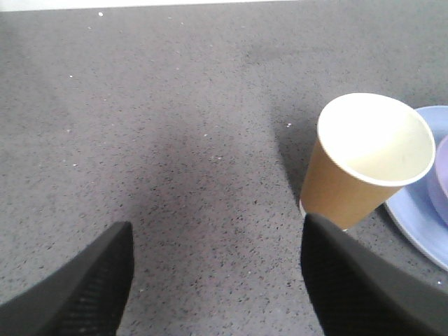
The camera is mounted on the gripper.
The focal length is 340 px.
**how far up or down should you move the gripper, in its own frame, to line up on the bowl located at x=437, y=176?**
3 in down

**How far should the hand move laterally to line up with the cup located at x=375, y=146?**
6 in to the right

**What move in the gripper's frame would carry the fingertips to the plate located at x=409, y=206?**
8 in to the right; 4 in down; 8 in forward

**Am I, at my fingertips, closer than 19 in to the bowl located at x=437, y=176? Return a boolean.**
true

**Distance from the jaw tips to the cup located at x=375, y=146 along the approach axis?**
7 in

